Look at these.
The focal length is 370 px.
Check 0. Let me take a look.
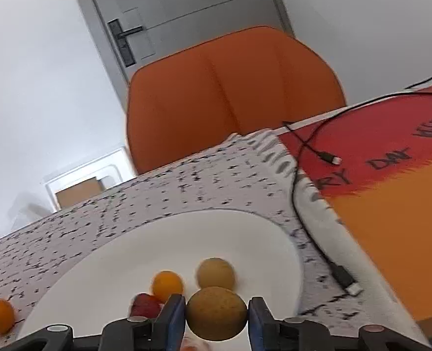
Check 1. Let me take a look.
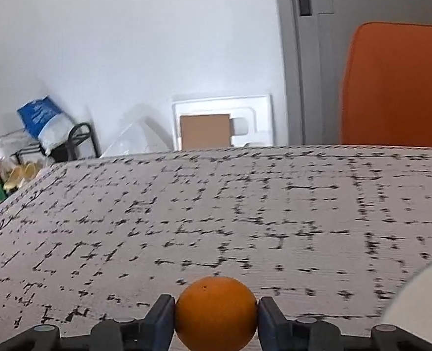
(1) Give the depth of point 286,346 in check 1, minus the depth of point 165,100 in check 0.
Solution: -67.6 cm
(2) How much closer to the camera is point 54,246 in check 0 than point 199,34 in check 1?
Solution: 114.0 cm
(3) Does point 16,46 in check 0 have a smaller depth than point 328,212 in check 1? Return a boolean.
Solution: false
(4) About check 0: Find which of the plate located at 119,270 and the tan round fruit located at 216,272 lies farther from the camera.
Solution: the plate
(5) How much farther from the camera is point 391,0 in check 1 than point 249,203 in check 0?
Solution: 95.0 cm
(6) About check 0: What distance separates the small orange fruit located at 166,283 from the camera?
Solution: 24.3 cm
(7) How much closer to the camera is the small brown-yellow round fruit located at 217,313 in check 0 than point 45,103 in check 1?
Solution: 166.8 cm
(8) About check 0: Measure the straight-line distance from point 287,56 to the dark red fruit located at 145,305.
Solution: 68.6 cm
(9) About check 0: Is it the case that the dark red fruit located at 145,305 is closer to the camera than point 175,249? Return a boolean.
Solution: true
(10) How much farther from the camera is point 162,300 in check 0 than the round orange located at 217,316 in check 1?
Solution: 12.2 cm
